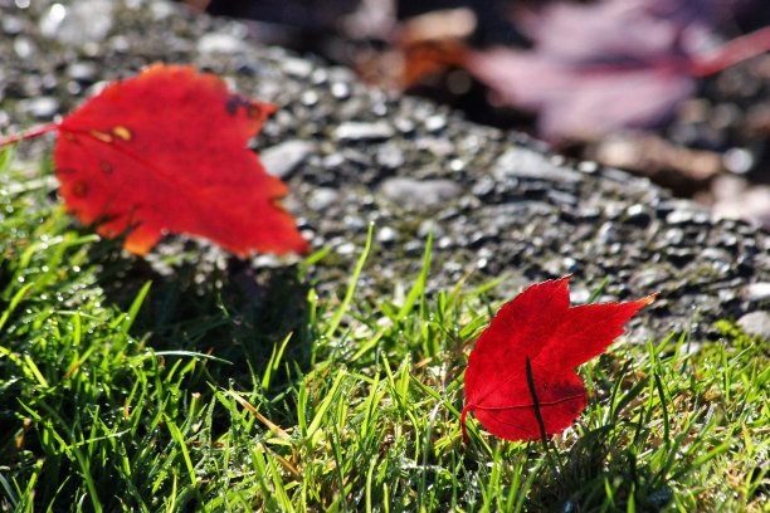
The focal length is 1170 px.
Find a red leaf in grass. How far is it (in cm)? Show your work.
Location: (172, 165)
Edge pixels: (59, 125), (306, 243)
Span in pixels = √((306 - 59)² + (243 - 125)²) = 274 px
True span ≈ 6.2 cm
Depth = focal length × true span / span in pixels = 1170 × 6.2 / 274 = 26.5 cm
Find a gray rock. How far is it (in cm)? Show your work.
Location: (531, 166)
Edge pixels: (496, 161), (580, 176)
Span in pixels = √((580 - 496)² + (176 - 161)²) = 85 px
True span ≈ 2.3 cm
Depth = focal length × true span / span in pixels = 1170 × 2.3 / 85 = 31.7 cm
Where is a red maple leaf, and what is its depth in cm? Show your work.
Location: (545, 355)
Edge pixels: (467, 440), (648, 297)
Span in pixels = √((648 - 467)² + (440 - 297)²) = 231 px
True span ≈ 4.2 cm
Depth = focal length × true span / span in pixels = 1170 × 4.2 / 231 = 21.3 cm
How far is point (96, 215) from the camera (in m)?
0.274
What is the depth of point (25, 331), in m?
0.243
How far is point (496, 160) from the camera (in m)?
0.317
